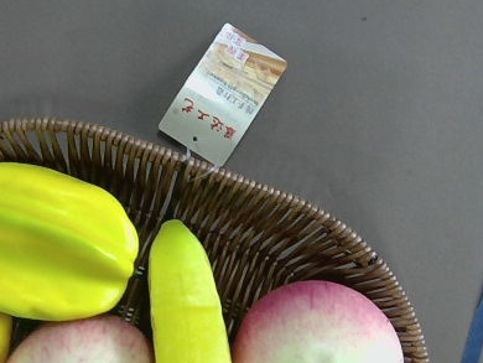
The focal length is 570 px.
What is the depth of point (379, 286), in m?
0.286
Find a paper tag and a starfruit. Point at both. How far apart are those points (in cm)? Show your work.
Paper tag: pixel (217, 104), depth ≈ 31.4 cm
Starfruit: pixel (35, 243), depth ≈ 25.4 cm
Offset across the image ≈ 10.9 cm
Depth offset = 31.4 - 25.4 = 6.0 cm
Straight-line distance = √(offset across the image² + depth offset²) = √(10.9² + 6.0²) = 12.4 cm
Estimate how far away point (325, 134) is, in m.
0.326
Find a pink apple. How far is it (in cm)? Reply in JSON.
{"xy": [316, 348], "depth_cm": 24.3}
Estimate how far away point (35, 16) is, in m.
0.322
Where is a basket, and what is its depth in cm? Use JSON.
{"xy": [266, 239], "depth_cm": 30.8}
